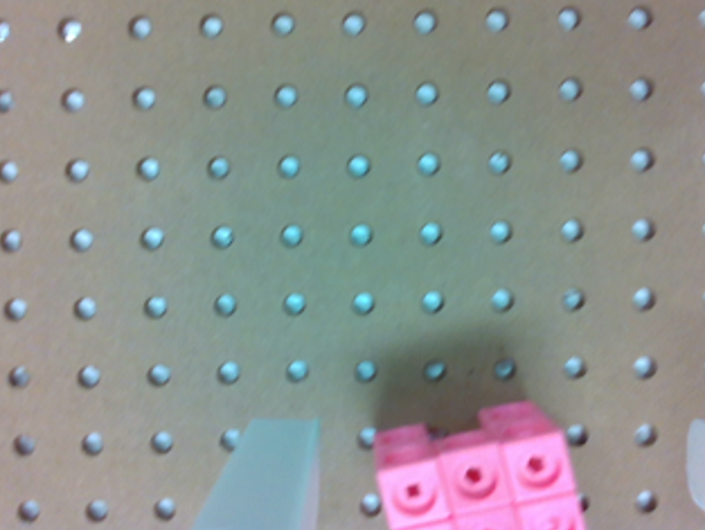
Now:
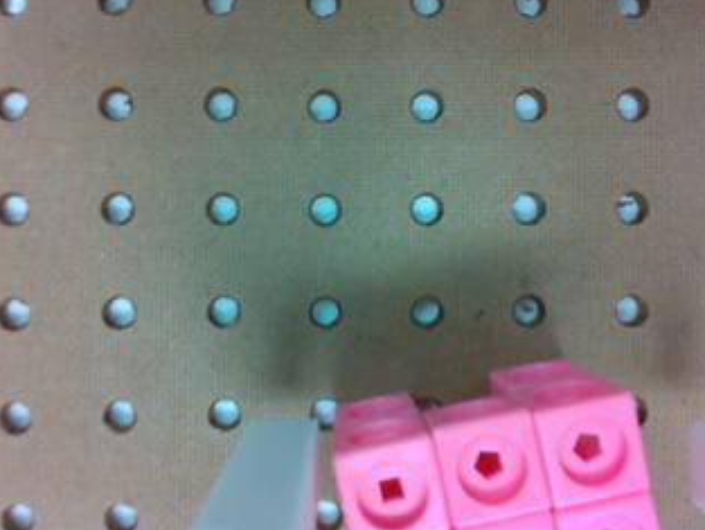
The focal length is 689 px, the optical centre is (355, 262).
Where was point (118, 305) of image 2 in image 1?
[227, 368]
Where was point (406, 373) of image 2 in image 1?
[422, 412]
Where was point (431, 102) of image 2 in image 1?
[433, 229]
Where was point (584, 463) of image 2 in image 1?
[533, 474]
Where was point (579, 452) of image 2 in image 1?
[532, 467]
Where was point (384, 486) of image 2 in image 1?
[409, 488]
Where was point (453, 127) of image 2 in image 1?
[451, 245]
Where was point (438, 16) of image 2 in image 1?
[439, 172]
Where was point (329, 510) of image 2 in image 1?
[372, 501]
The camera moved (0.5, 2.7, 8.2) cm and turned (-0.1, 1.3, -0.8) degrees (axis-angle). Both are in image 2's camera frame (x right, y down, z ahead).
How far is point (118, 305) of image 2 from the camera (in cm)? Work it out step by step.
Match in image 1: (227, 368)
Lens distortion: small
With the camera's turn undone = (227, 368) rotated by (0.1, -1.3, 0.8) degrees = (209, 365)
Parallax in x = 209 - 118 = 91 px
Pixels from centre = 209 - 355 = -146 px
Depth = (focal length × move right - pixels from centre × move ahead) / parallax = (689 × 0.5 - (-146) × 8.2) / 91 = (344.5 - (-1197.2)) / 91 = 1541.7 / 91 = 16.9 cm
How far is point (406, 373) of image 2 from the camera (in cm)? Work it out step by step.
Match in image 1: (422, 412)
Lens distortion: small
With the camera's turn undone = (422, 412) rotated by (0.1, -1.3, 0.8) degrees = (404, 411)
Parallax in y = 411 - 373 = 38 px
Pixels from centre = 411 - 262 = 149 px
Depth = (focal length × move down - pixels from centre × move ahead) / parallax = (689 × 2.7 - 149 × 8.2) / 38 = (1860.3 - 1221.8) / 38 = 638.5 / 38 = 16.8 cm
